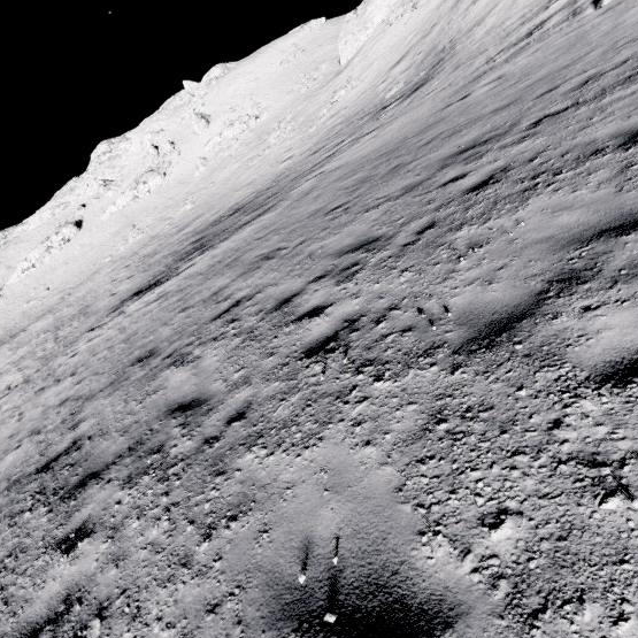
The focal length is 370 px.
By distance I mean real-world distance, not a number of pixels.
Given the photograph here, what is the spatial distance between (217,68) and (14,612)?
243ft

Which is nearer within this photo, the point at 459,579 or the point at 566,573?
the point at 566,573

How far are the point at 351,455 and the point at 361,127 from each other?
25.5 m

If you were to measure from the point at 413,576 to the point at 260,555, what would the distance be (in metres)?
1.21

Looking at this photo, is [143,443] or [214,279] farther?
[214,279]

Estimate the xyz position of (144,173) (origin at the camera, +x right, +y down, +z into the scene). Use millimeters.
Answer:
(-26502, -22158, 56043)

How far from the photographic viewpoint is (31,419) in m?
11.5

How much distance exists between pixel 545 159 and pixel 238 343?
5.84 metres

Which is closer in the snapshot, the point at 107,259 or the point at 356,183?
the point at 356,183

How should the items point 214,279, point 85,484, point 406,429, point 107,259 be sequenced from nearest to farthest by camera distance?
point 406,429 < point 85,484 < point 214,279 < point 107,259

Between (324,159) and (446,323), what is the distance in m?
21.6

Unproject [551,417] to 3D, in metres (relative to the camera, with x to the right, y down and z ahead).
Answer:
(1.55, 0.66, 2.44)

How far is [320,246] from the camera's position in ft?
27.2

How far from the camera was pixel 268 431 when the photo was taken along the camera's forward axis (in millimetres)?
3952

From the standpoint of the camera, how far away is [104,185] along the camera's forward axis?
188 ft

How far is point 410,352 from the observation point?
3764mm

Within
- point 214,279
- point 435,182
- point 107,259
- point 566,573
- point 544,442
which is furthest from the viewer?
point 107,259

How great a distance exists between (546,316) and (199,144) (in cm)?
5850

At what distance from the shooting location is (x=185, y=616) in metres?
2.67

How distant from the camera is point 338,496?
2.82 m

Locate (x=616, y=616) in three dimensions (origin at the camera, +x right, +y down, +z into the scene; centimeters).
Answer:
(130, 130, 160)

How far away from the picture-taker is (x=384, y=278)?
17.8 ft

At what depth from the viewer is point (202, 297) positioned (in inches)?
422
